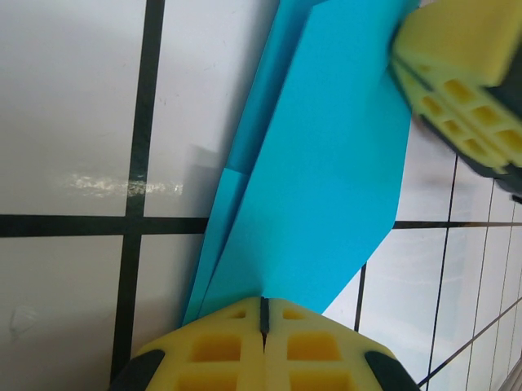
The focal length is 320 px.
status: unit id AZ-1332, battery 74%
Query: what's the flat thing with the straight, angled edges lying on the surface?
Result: a folded blue sheet
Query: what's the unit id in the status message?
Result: the unit id is AZ-1332.
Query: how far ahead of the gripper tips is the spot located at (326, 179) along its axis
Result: About 3.1 cm, forward only.
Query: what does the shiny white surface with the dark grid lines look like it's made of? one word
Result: tile
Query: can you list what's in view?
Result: yellow gripper fingers, a blue folded sheet, white tiles with dark lines
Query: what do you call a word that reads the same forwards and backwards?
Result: a palindrome
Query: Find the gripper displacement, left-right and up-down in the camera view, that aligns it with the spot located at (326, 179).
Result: The offset is 2.1 cm right and 2.9 cm up.
